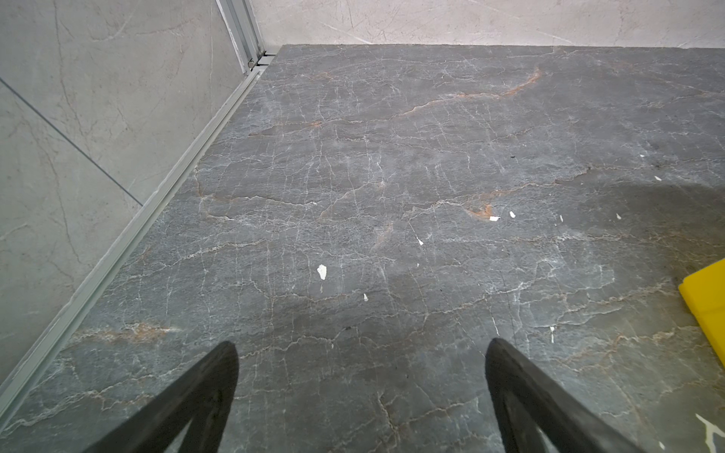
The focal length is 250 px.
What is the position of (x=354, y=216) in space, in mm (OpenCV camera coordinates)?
(-6, 0, 198)

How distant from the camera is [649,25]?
0.319m

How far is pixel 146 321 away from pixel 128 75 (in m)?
0.238

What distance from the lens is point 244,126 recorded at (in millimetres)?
279

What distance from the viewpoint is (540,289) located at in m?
0.158

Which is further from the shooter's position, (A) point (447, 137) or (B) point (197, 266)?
(A) point (447, 137)

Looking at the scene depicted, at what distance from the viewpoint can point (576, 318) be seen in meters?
0.147

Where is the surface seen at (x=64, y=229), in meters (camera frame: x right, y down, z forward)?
(-0.257, 0.011, 0.219)

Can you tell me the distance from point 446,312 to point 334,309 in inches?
2.69

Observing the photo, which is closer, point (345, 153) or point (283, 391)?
point (283, 391)

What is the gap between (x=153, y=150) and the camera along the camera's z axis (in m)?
0.288

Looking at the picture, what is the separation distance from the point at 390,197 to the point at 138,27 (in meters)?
0.309

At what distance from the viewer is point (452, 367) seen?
138 millimetres

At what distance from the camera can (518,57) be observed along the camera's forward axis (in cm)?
31.7

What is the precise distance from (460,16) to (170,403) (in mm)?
448

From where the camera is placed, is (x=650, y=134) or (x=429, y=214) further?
(x=650, y=134)

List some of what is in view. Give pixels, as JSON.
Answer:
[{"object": "bin", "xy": [706, 302]}]

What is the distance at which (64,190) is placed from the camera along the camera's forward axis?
218mm
